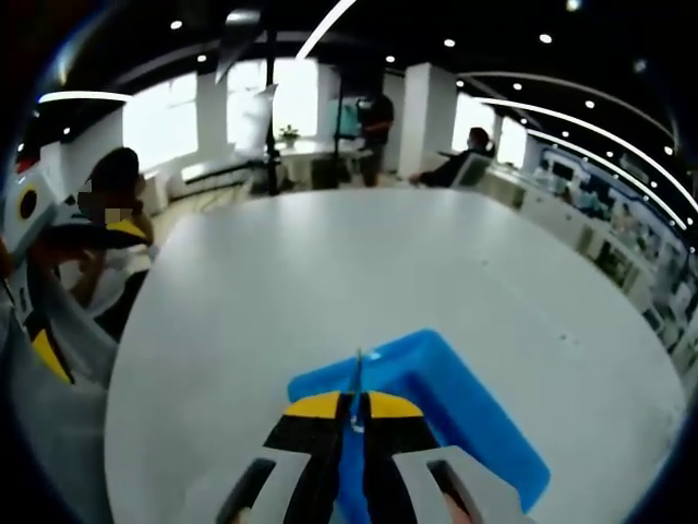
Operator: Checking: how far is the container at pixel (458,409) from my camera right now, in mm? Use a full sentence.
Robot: The camera sees the container at pixel (458,409) at a depth of 150 mm.
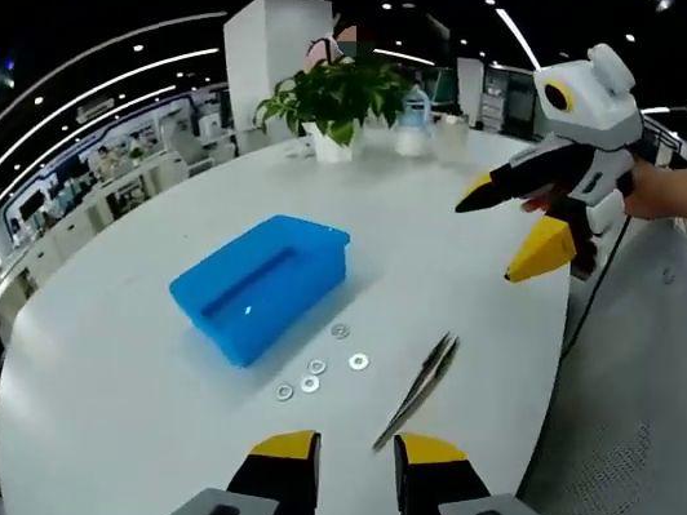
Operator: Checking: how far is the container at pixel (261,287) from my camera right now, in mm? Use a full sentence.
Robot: The camera sees the container at pixel (261,287) at a depth of 309 mm.
